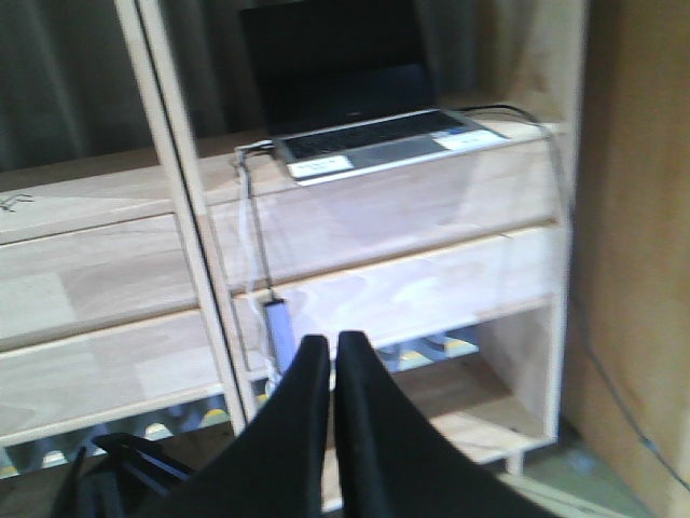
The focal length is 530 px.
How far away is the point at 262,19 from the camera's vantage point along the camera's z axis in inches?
35.14

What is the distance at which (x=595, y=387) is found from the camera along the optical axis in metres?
1.137

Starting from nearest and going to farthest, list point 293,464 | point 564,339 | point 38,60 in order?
point 293,464 < point 38,60 < point 564,339

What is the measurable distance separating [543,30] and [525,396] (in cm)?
75.8

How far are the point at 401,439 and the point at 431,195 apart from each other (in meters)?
0.759

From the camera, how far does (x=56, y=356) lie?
29.81 inches

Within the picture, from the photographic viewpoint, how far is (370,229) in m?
0.808

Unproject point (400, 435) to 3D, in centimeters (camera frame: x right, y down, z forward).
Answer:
(1.0, 2.8, 7.5)

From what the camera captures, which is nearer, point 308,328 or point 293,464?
point 293,464

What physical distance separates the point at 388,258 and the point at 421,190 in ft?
0.390

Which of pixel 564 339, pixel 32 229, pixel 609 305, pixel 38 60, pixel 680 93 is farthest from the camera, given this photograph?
pixel 564 339

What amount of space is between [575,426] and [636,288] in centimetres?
46.1

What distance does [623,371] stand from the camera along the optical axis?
40.99 inches

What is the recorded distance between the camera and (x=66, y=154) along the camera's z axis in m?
1.026

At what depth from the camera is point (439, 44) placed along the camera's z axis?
107.9cm

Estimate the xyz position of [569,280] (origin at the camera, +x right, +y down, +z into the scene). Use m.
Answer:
(0.500, 0.090, 1.129)

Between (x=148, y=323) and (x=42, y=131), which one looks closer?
(x=148, y=323)

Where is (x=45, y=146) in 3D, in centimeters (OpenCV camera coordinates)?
(-53.9, -17.2, 102.2)

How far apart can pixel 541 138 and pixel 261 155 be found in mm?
432

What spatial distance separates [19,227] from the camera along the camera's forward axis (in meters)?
0.684

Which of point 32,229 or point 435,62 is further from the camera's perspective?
point 435,62

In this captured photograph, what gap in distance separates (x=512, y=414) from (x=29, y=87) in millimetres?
1157

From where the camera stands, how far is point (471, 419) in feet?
3.840
